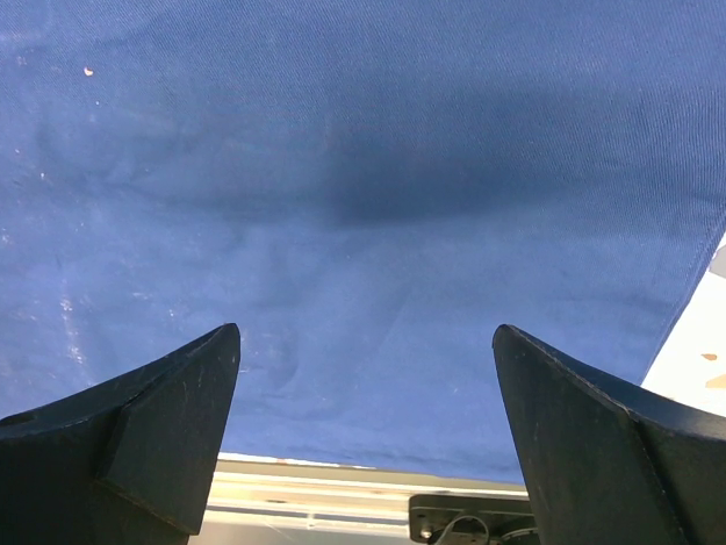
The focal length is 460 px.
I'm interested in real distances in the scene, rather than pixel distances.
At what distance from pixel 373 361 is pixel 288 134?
0.127m

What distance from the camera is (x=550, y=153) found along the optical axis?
0.146 meters

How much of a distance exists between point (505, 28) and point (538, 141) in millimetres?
35

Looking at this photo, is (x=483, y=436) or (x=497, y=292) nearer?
(x=497, y=292)

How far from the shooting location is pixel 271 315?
0.721ft

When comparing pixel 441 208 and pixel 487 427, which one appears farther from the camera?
pixel 487 427

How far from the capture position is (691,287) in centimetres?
18.0

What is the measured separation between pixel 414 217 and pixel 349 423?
15.0 cm

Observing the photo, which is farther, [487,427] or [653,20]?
[487,427]

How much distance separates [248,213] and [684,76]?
5.82 inches

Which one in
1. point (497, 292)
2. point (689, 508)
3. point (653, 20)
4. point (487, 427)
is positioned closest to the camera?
point (689, 508)

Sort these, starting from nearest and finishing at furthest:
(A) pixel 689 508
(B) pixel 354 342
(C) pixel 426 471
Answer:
(A) pixel 689 508, (B) pixel 354 342, (C) pixel 426 471

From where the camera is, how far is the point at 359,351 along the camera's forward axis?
0.230 meters

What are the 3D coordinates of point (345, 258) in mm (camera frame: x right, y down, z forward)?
(-7, -6, 190)

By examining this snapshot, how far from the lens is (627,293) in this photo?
186mm

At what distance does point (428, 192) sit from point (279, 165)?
0.053 m

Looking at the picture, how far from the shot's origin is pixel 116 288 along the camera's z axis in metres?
0.218

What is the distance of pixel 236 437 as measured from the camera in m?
0.293

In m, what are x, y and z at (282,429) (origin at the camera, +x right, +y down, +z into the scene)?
(-0.049, 0.097, 0.282)

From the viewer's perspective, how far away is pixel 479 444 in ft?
0.851

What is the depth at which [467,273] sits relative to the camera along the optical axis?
189 millimetres

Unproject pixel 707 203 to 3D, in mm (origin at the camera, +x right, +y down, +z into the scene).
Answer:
(118, -23, 153)

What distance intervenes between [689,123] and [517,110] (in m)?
0.051
